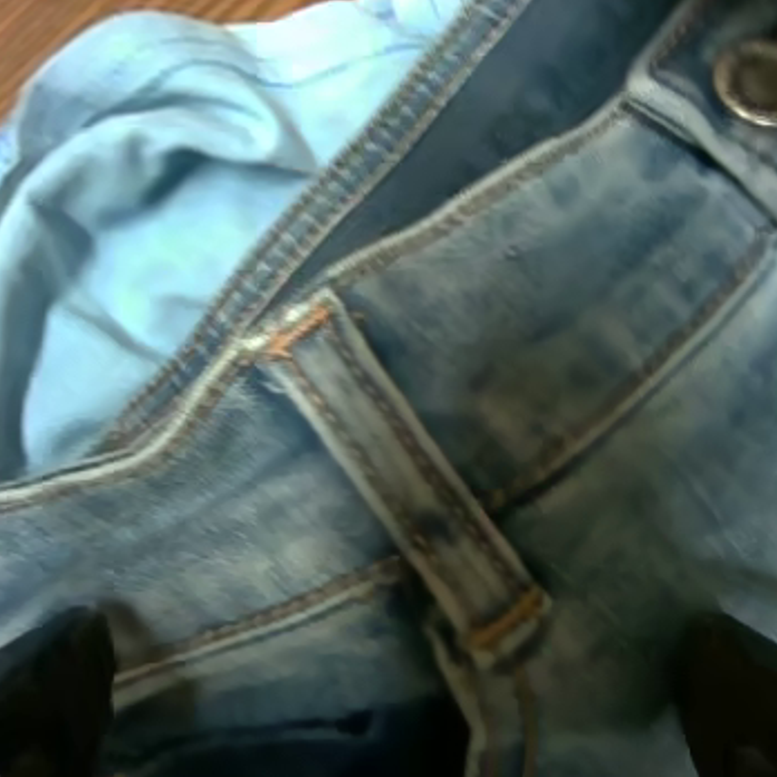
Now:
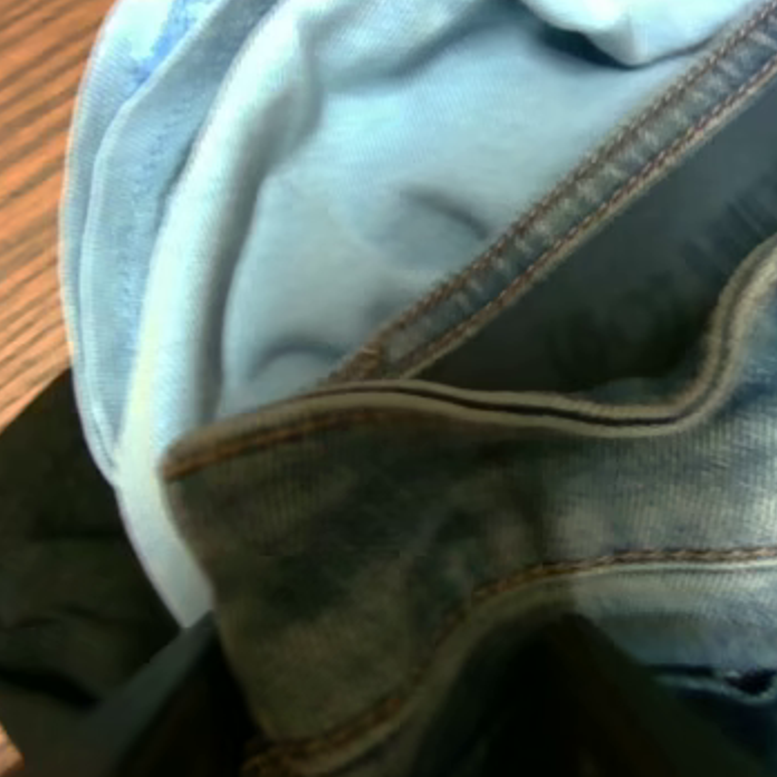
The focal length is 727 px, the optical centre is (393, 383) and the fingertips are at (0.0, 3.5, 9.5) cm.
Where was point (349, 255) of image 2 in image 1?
[121, 351]
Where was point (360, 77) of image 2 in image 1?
[108, 218]
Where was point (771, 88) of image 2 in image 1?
[378, 184]
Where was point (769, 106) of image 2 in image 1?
[383, 195]
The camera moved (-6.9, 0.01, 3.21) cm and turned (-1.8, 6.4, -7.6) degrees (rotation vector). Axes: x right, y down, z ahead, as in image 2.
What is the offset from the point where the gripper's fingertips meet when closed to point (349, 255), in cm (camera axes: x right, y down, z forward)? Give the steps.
In image 1: (121, 351)
Lens distortion: small
With the camera's turn undone = (121, 351) rotated by (1.8, -6.4, 7.6) degrees = (32, 283)
Shift in x = 32 - 349 = -317 px
Pixels from centre = 32 - 393 = -361 px
Depth = (focal length * move right - pixels from centre * move ahead) / shift = (727 * (-6.9) - (-361) * 3.21) / (-317) = (-5016.3 - (-1158.81)) / (-317) = -3857.49 / (-317) = 12.2 cm
Right of the camera = (x - centre x) * depth / focal length = (349 - 393) * 12.2 / 727 = -0.7 cm
Down from the camera = (y - centre y) * depth / focal length = (255 - 383) * 12.2 / 727 = -2.1 cm
Offset = (right, down, depth) - fingertips = (-0.7, -2.1, 12.2) - (0.0, 3.5, 9.5) = (-0.7, -5.6, 2.7) cm
Between the fingers? no
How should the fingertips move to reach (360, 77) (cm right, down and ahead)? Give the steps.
In image 1: (108, 218)
Lens distortion: small
With the camera's turn undone = (108, 218) rotated by (1.8, -6.4, 7.6) degrees = (35, 141)
Shift in x = 35 - 360 = -325 px
Pixels from centre = 35 - 393 = -358 px
Depth = (focal length * move right - pixels from centre * move ahead) / shift = (727 * (-6.9) - (-358) * 3.21) / (-325) = (-5016.3 - (-1149.18)) / (-325) = -3867.12 / (-325) = 11.9 cm
Right of the camera = (x - centre x) * depth / focal length = (360 - 393) * 11.9 / 727 = -0.5 cm
Down from the camera = (y - centre y) * depth / focal length = (77 - 383) * 11.9 / 727 = -5.0 cm
Offset = (right, down, depth) - fingertips = (-0.5, -5.0, 11.9) - (0.0, 3.5, 9.5) = (-0.5, -8.5, 2.4) cm
Between the fingers? no
